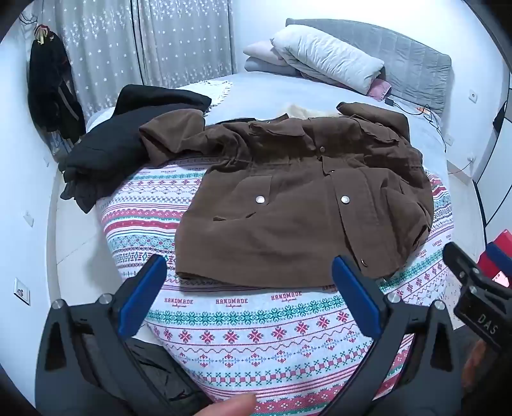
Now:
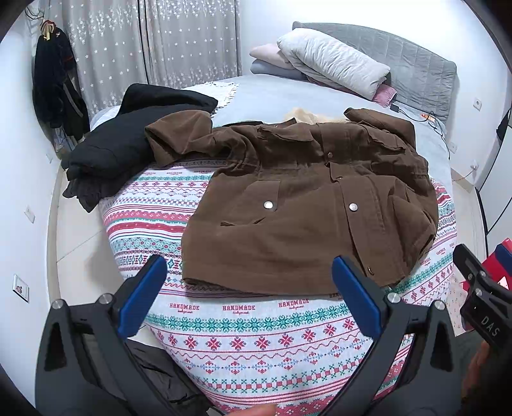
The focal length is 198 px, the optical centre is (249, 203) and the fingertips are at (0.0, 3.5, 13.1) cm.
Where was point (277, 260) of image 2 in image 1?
[269, 253]
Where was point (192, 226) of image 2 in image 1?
[185, 222]
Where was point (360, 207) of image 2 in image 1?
[352, 199]
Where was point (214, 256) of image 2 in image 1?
[206, 251]
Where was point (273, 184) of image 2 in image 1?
[265, 179]
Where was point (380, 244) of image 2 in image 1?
[373, 236]
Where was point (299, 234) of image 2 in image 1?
[291, 228]
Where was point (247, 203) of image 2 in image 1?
[240, 198]
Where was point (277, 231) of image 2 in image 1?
[269, 225]
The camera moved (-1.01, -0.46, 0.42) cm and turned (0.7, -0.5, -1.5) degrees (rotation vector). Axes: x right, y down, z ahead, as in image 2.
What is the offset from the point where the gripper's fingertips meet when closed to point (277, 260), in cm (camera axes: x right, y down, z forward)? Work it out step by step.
Same point in image 1: (269, 253)
Lens distortion: small
Without the rotation = (269, 253) rotated by (-0.7, 0.5, 1.5) degrees = (269, 256)
Shift in x = 269 − 277 = -8 px, too small to triangulate
Depth ≈ 24.4 cm
Right of the camera ≈ 3.7 cm
Down from the camera ≈ 7.4 cm
From the fingertips = (right, down, depth) − fingertips = (3.7, 7.4, 24.4) − (0.0, 3.5, 13.1) = (3.7, 3.9, 11.3) cm
Between the fingers? no
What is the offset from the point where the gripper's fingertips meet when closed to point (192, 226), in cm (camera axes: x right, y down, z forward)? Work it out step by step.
Same point in image 1: (185, 222)
Lens distortion: small
Without the rotation = (185, 222) rotated by (-0.7, 0.5, 1.5) degrees = (186, 223)
Shift in x = 186 − 192 = -6 px, too small to triangulate
Depth ≈ 28.5 cm
Right of the camera ≈ -8.5 cm
Down from the camera ≈ 3.5 cm
From the fingertips = (right, down, depth) − fingertips = (-8.5, 3.5, 28.5) − (0.0, 3.5, 13.1) = (-8.5, 0.0, 15.4) cm
Between the fingers? no
